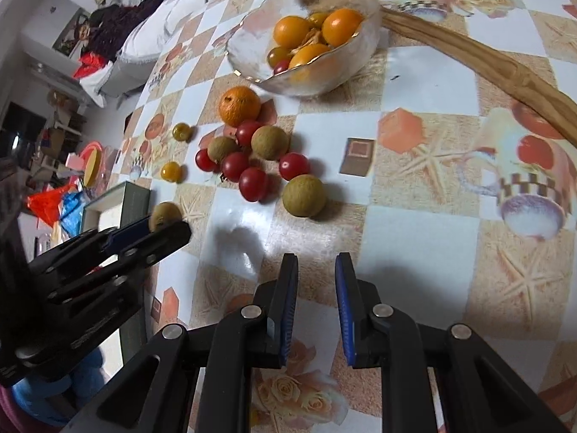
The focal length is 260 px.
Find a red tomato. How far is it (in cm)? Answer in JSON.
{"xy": [294, 164], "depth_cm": 16.3}
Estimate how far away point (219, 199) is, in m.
0.208
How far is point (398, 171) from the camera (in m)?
0.148
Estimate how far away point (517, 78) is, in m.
0.116
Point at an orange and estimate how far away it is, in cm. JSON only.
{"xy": [239, 104], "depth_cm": 19.1}
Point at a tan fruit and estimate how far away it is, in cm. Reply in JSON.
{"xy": [303, 198], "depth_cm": 14.8}
